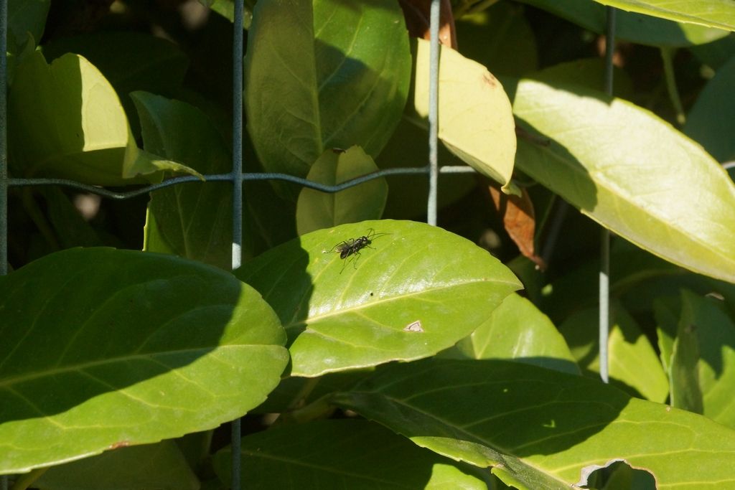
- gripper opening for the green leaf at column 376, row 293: 0.034 m
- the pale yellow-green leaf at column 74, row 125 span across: 0.027 m
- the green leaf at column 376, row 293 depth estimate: 0.308 m
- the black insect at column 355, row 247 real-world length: 0.013 m
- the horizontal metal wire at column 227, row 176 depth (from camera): 0.321 m
